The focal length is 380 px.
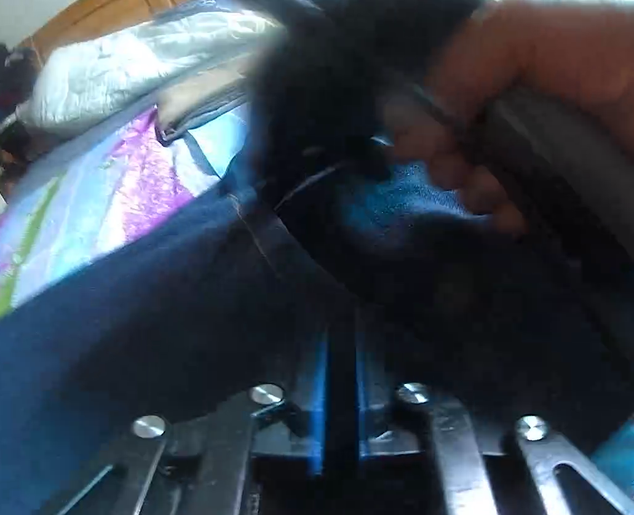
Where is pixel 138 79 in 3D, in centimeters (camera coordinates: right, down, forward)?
(-49.7, -47.8, 87.4)

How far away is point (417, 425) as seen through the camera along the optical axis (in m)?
0.069

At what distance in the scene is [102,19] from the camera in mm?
1096

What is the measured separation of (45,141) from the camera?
920mm

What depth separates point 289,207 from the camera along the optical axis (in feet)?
0.542

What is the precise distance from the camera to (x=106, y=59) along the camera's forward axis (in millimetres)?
892

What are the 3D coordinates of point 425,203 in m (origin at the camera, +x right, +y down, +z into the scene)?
(0.042, -0.021, 0.143)

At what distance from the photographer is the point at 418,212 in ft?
0.466

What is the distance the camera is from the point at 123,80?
0.869m

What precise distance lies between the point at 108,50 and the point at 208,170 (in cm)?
100.0

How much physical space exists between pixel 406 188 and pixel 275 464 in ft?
0.381

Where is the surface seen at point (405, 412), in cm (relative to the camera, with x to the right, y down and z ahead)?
(1.8, 3.2, 7.2)

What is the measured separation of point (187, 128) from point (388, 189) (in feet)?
1.062

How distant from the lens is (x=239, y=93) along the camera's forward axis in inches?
16.14

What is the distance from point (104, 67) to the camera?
88.0cm
